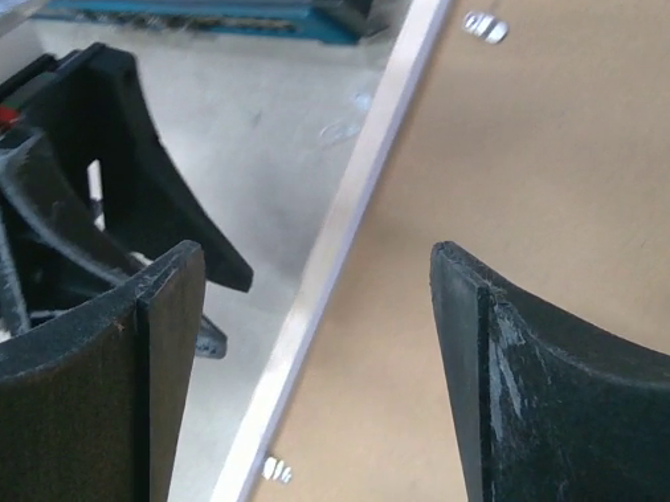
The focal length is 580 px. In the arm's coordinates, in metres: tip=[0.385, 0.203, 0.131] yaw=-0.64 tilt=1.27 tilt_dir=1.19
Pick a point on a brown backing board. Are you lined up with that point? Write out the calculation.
Brown backing board: pixel (633, 151)
Spot straight below the gripper: (500, 291)
Gap right in the picture ≈ 0.057 m
Gap up in the picture ≈ 0.049 m
Picture right, in the arm's axes = (cos(yaw), sin(yaw)) = (cos(-0.64), sin(-0.64)) = (0.802, -0.597)
Picture up, in the arm's axes = (-sin(yaw), cos(yaw)) = (0.597, 0.802)
Move = gap right · picture right + gap up · picture up = 0.057 · (0.802, -0.597) + 0.049 · (0.597, 0.802) = (0.075, 0.005) m
Target = tip + move = (0.385, 0.203) + (0.075, 0.005) = (0.460, 0.208) m
Distance to move = √(0.075² + 0.005²) = 0.075 m
Lined up (within 0.02 m)? 0.075 ≥ 0.02, so no
